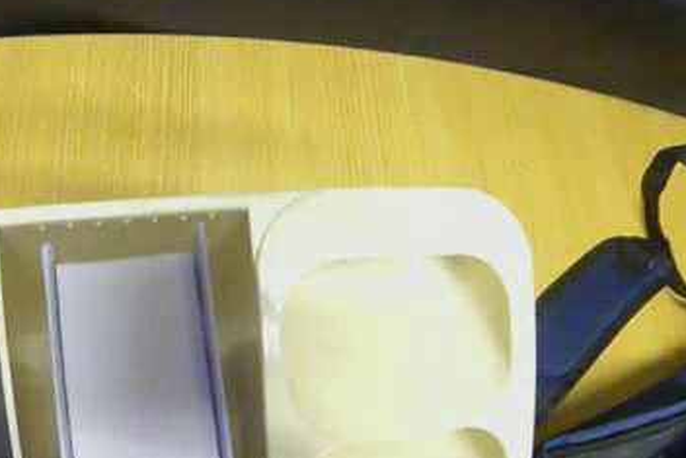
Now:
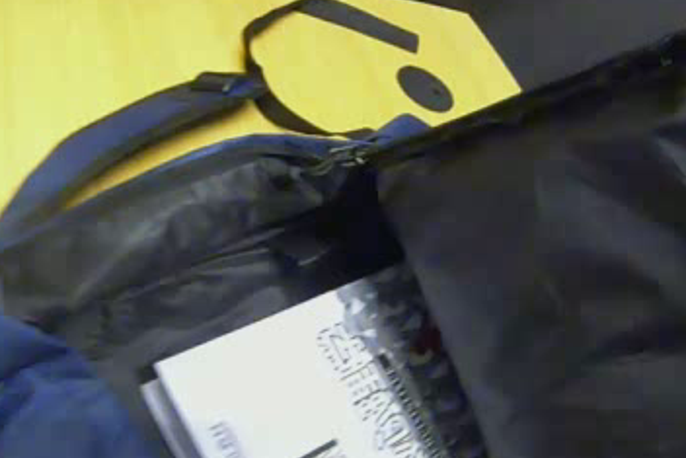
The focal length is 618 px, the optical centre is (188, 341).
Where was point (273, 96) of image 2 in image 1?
[677, 273]
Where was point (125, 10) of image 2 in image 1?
[570, 145]
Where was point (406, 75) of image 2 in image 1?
out of view
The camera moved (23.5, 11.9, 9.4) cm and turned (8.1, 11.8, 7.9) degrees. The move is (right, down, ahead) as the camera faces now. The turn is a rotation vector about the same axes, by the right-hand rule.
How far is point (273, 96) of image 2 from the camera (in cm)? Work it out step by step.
Same point in image 1: (677, 273)
Lens distortion: too large to triangulate
Depth ≈ 36.2 cm
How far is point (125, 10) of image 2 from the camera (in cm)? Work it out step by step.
Same point in image 1: (570, 145)
Lens distortion: too large to triangulate
Depth ≈ 38.3 cm
